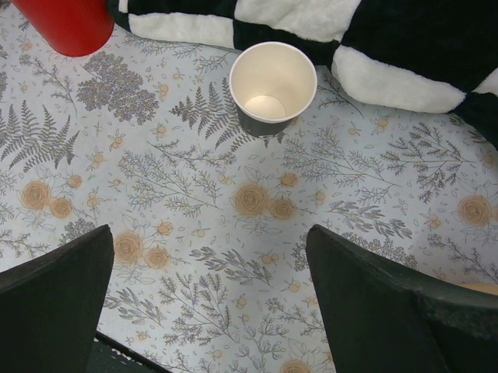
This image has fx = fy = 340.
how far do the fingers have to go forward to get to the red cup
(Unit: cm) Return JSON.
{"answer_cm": 35.4}
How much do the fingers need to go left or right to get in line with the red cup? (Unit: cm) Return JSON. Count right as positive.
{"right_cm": -17.5}
